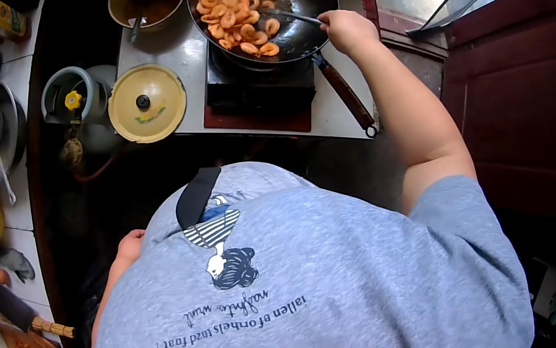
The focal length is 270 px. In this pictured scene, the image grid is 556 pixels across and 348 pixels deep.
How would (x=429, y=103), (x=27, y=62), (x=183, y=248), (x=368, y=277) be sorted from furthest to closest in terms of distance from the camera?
(x=27, y=62) > (x=429, y=103) > (x=183, y=248) > (x=368, y=277)

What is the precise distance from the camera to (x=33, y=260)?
0.505 meters

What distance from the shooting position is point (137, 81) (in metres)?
0.668

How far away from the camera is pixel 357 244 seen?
19.3 cm

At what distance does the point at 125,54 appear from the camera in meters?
0.668

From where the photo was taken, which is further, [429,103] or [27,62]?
[27,62]

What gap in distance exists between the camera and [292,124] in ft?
2.532

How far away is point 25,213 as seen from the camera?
0.493m

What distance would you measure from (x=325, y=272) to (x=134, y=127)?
0.703 meters

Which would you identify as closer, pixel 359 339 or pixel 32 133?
pixel 359 339

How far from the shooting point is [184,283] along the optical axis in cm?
19.6

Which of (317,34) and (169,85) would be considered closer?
(317,34)

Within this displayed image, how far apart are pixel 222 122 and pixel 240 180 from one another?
0.427 metres

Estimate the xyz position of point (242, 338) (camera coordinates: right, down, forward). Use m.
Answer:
(-0.019, 0.109, 0.155)

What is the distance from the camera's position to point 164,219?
1.090 ft

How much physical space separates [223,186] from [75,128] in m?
0.628

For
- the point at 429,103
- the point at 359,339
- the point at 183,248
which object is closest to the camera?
the point at 359,339

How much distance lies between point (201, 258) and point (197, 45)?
0.688 metres

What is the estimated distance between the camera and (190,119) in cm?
72.6

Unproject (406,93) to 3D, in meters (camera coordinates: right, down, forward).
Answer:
(0.182, -0.108, 0.336)

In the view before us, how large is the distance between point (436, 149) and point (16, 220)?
38.13 inches

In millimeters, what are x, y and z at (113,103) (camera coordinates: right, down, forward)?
(-478, -214, 674)

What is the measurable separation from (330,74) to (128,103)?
0.551 metres
